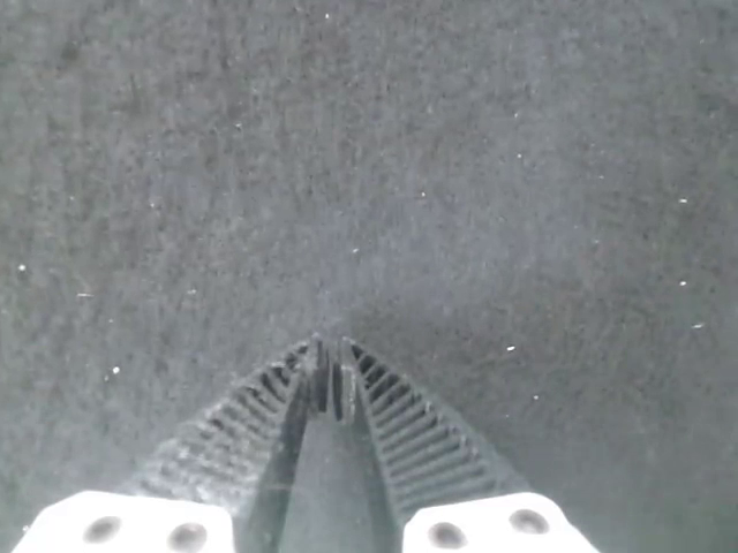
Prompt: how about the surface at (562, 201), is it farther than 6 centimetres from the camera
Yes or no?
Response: Yes

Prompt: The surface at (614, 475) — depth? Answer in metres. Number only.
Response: 0.150

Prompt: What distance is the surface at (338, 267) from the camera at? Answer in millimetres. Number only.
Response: 150

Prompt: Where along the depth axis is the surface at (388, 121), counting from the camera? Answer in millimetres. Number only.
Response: 154

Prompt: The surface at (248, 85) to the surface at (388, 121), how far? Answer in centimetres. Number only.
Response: 4.2

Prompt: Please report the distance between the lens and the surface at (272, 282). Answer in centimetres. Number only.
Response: 14.8

